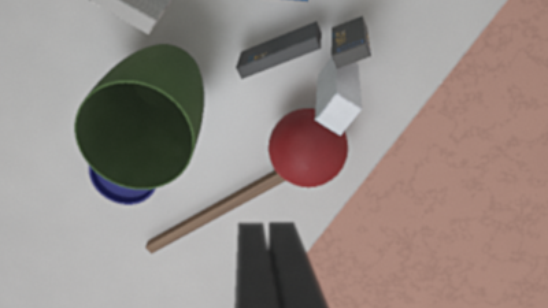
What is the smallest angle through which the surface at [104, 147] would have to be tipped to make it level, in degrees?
88
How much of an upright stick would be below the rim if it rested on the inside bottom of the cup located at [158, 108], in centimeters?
9.2
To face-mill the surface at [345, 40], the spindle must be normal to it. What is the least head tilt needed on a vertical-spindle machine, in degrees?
90
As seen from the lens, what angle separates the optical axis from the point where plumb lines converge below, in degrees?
30
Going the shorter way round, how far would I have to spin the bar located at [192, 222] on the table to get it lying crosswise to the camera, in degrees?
35
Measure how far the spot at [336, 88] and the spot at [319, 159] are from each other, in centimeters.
5.9
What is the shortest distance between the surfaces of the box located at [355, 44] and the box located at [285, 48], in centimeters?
0.7
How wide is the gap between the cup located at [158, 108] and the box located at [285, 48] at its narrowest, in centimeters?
2.6
